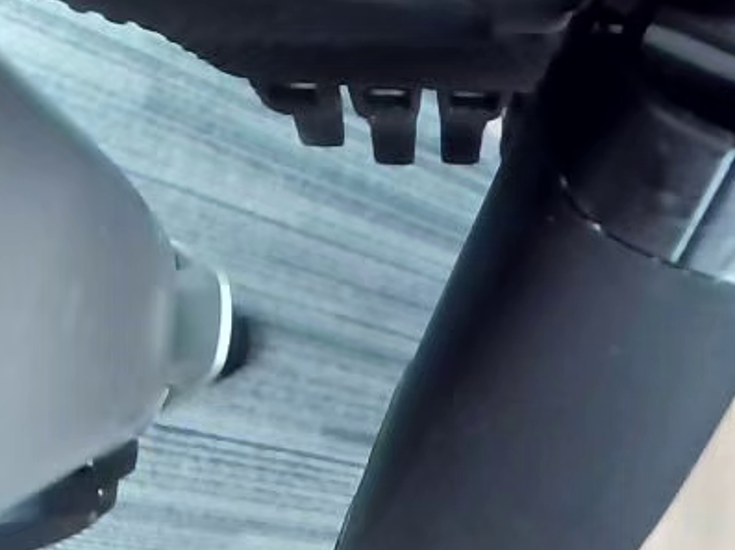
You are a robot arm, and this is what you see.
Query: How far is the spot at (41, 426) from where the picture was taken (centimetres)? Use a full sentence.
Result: The z-distance from the camera to the spot at (41, 426) is 10.3 cm.
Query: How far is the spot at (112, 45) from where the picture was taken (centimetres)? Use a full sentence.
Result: The z-distance from the camera to the spot at (112, 45) is 51.8 cm.
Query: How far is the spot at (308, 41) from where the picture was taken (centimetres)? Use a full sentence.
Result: The z-distance from the camera to the spot at (308, 41) is 6.3 cm.
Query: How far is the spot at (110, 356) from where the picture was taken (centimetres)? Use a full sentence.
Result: The z-distance from the camera to the spot at (110, 356) is 12.4 cm.
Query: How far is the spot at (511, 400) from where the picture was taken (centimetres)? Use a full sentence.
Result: The z-distance from the camera to the spot at (511, 400) is 5.1 cm.
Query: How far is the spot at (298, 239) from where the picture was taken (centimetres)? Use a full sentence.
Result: The z-distance from the camera to the spot at (298, 239) is 53.2 cm.
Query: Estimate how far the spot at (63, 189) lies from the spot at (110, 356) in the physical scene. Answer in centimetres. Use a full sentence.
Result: Measured in 3D, the distance from the spot at (110, 356) to the spot at (63, 189) is 3.5 cm.
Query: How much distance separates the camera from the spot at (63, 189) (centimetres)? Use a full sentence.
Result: The distance between the camera and the spot at (63, 189) comes out to 10.6 cm.
